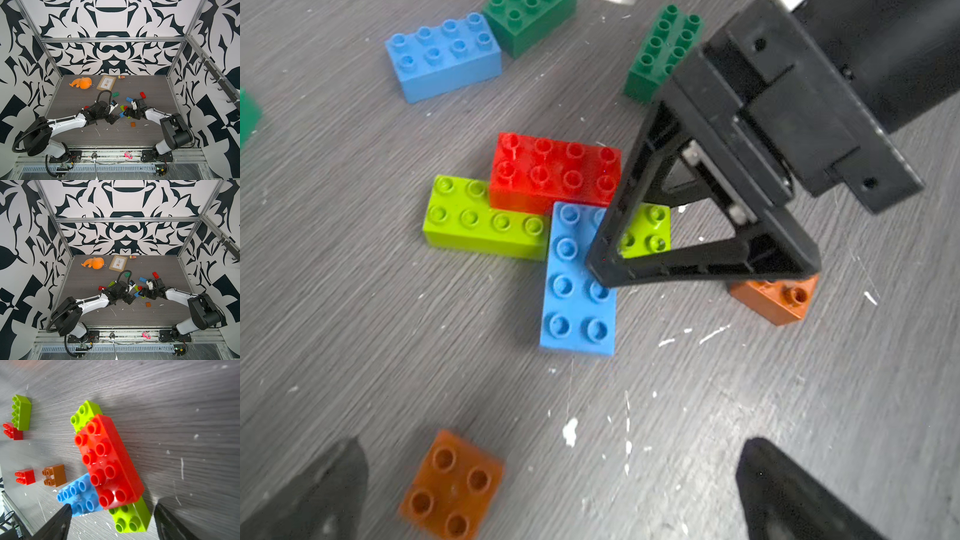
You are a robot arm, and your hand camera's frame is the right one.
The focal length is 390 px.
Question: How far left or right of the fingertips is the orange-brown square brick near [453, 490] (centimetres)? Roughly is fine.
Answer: I'd say 4 centimetres left.

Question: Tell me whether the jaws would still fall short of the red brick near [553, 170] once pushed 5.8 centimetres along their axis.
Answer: yep

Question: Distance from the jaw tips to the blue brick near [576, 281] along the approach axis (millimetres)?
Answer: 85 millimetres ahead.

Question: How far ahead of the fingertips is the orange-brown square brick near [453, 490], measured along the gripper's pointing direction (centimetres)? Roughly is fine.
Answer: 3 centimetres more.

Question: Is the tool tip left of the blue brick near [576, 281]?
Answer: yep

